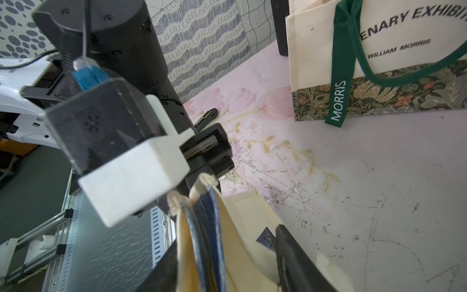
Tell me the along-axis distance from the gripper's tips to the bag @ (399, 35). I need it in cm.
24.4
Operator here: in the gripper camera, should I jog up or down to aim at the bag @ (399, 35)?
up
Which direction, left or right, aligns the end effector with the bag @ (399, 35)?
right
